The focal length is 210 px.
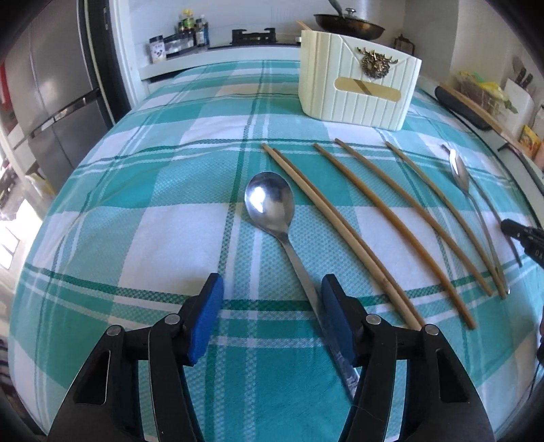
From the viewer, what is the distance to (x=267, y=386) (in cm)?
8.7

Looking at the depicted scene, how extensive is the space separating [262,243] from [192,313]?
7.1 cm

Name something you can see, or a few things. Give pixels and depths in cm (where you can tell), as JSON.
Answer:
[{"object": "fridge", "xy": [51, 88]}, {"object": "cream utensil holder", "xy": [360, 88], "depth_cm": 20.7}]

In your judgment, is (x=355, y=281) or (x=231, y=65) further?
(x=231, y=65)

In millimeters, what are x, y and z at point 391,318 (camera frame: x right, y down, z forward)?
(76, 59, 106)

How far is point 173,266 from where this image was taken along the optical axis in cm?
12.9

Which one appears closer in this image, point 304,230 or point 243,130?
point 304,230

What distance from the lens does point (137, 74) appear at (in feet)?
1.586

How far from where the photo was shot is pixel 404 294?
0.113 metres

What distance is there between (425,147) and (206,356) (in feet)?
1.159

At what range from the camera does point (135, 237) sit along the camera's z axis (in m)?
0.142

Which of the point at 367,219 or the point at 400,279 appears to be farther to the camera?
the point at 367,219

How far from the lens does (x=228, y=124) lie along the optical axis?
0.243m

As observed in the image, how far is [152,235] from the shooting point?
0.144 metres

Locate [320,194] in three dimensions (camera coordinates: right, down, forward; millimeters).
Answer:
(40, -25, 165)

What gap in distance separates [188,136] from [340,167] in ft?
0.591

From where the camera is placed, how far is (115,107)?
530 mm

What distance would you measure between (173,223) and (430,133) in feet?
1.364
